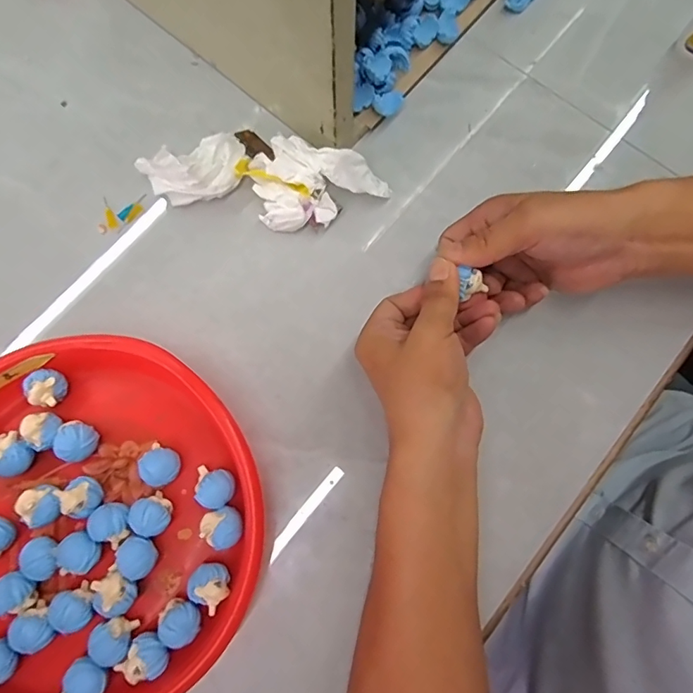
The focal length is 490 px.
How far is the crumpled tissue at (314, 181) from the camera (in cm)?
40.0
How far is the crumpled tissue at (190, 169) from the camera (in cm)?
40.1
